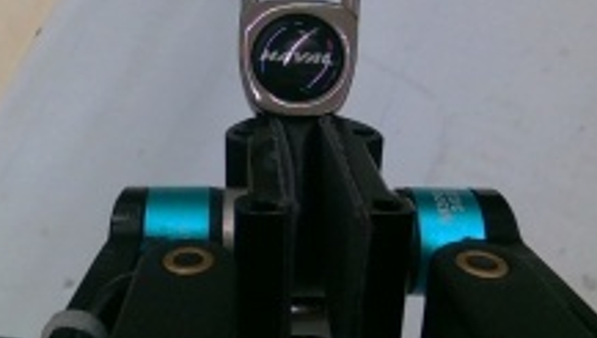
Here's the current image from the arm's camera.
Find the round dark emblem and give the pixel.
[301, 23]
If I'm looking through this camera, how far away is the surface at [436, 116]?
34.4 centimeters
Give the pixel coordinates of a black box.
This photo doesn't show any black box.
please estimate depth for the surface at [364, 177]
9.2 centimeters
